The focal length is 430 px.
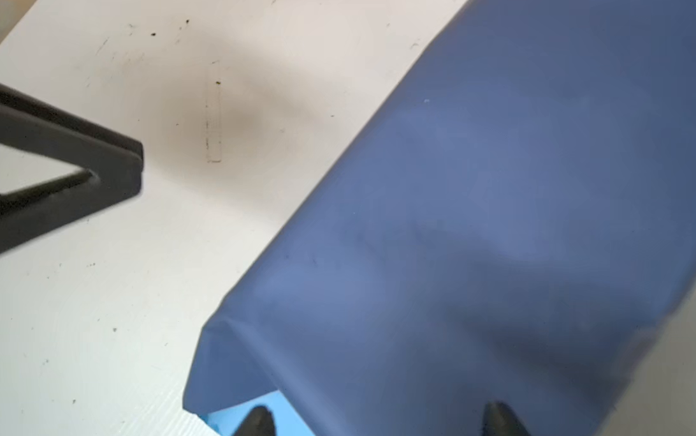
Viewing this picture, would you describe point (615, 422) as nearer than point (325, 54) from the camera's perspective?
Yes

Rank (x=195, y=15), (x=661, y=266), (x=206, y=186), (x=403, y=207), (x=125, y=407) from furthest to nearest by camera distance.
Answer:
(x=195, y=15) → (x=206, y=186) → (x=125, y=407) → (x=403, y=207) → (x=661, y=266)

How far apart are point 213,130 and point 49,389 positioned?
189 mm

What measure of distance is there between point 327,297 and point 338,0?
24.1cm

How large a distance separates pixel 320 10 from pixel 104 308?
0.822 feet

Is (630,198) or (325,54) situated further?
(325,54)

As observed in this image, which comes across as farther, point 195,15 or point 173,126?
point 195,15

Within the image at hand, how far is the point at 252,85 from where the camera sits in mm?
322

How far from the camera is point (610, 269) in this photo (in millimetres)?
130

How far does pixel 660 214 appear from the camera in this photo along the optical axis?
4.98 inches

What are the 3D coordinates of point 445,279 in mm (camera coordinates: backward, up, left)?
(-150, -20, -35)

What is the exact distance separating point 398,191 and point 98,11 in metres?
0.418

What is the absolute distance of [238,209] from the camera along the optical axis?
29.0cm

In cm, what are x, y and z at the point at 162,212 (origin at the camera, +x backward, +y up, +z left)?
(-31.3, 0.5, 13.0)

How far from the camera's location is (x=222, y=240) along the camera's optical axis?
28.6cm

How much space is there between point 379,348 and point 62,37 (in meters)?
0.463

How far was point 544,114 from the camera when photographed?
147mm

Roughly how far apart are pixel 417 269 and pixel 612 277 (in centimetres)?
6.3

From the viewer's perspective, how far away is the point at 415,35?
0.930ft

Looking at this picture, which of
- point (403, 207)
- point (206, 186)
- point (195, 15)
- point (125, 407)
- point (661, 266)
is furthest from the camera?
point (195, 15)

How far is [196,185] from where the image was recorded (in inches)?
12.19

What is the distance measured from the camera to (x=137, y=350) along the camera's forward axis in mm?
283

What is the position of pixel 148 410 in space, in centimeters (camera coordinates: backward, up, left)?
(-26.6, -10.3, 11.4)
